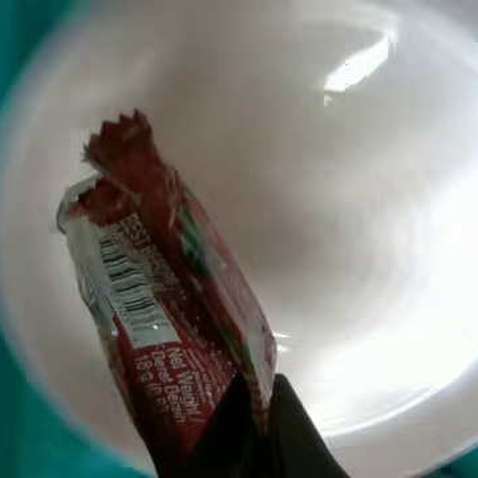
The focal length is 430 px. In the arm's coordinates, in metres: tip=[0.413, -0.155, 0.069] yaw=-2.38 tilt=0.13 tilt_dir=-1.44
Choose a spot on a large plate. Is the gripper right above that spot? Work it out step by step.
Large plate: pixel (385, 137)
Going straight down, the gripper lands at: (245, 272)
Offset right in the image ~ 0.045 m
Offset up in the image ~ 0.048 m
Image right, in the arm's axes = (cos(yaw), sin(yaw)) = (cos(-2.38), sin(-2.38)) = (-0.724, -0.690)
Image up, in the arm's axes = (-sin(yaw), cos(yaw)) = (0.690, -0.724)
Move = offset right * image right + offset up * image up = 0.045 * (-0.724, -0.690) + 0.048 * (0.690, -0.724) = (0.001, -0.066) m
New position = tip + move = (0.413, -0.155) + (0.001, -0.066) = (0.414, -0.221) m
Length of the move = sqrt(0.001**2 + (-0.066)**2) = 0.066 m
Lined up (within 0.02 m)? 0.066 >= 0.02, so no
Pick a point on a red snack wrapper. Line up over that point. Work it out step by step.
Red snack wrapper: pixel (185, 332)
Going straight down, the gripper lands at: (245, 272)
Offset right in the image ~ -0.014 m
Offset up in the image ~ 0.014 m, after correcting for the viewing angle (in raw pixels, the point is below the landing spot)
Image right, in the arm's axes = (cos(yaw), sin(yaw)) = (cos(-2.38), sin(-2.38)) = (-0.724, -0.690)
Image up, in the arm's axes = (-sin(yaw), cos(yaw)) = (0.690, -0.724)
Move = offset right * image right + offset up * image up = -0.014 * (-0.724, -0.690) + 0.014 * (0.690, -0.724) = (0.020, 0.000) m
New position = tip + move = (0.413, -0.155) + (0.020, 0.000) = (0.433, -0.155) m
Length of the move = sqrt(0.020**2 + 0.000**2) = 0.02000 m
Already lined up (within 0.02 m)? 0.02000 >= 0.02, so no
